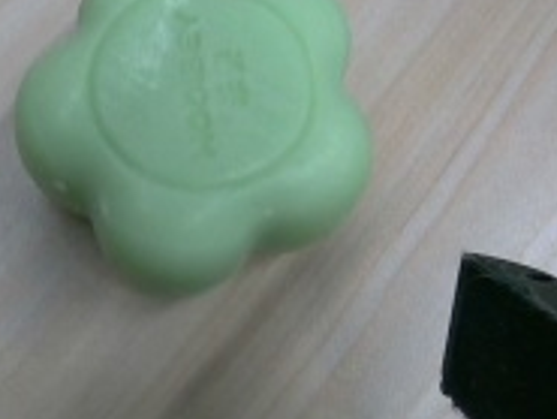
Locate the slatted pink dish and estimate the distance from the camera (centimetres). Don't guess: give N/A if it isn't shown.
N/A
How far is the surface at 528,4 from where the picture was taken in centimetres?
17.3
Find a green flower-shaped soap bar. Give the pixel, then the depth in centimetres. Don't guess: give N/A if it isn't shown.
197,113, 11.0cm
